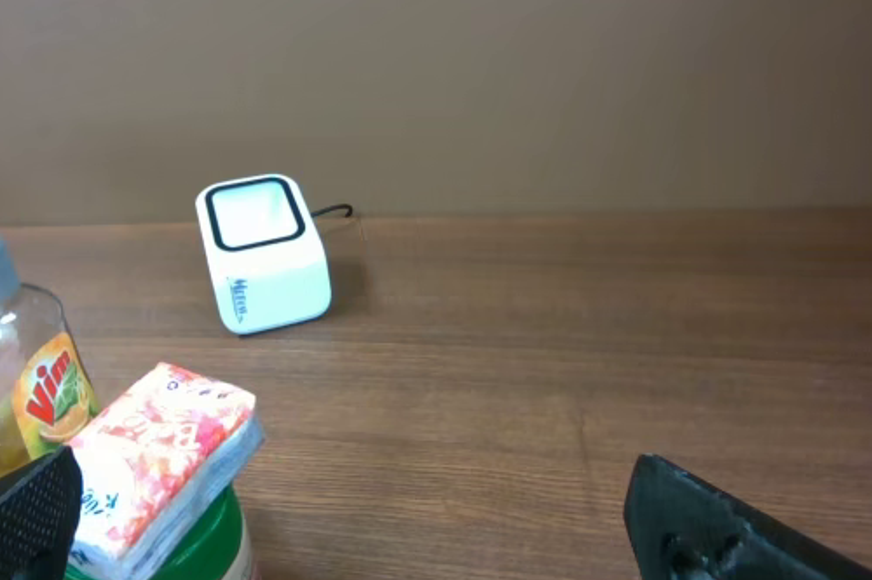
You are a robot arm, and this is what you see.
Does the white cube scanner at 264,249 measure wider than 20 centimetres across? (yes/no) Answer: No
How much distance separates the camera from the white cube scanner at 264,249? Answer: Around 43.2 centimetres.
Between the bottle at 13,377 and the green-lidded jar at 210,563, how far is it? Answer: About 12.2 centimetres.
